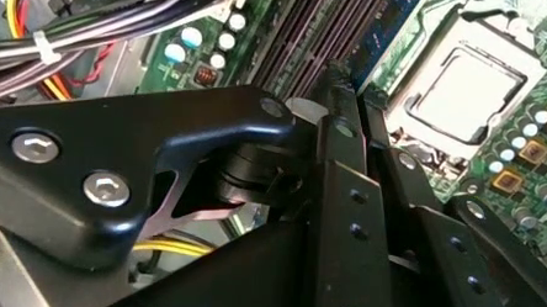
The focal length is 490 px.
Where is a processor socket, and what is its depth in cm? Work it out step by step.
Position in the image: (473, 74)
Edge pixels: (423, 142), (504, 34)
Apparent span = √((504 − 423)² + (142 − 34)²) = 135 px
True span ≈ 5.4 cm
Distance from the camera = focal length × true span / apparent span = 490 × 5.4 / 135 = 19.6 cm
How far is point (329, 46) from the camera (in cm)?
18.8
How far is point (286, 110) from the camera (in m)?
0.117
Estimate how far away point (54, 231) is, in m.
0.066
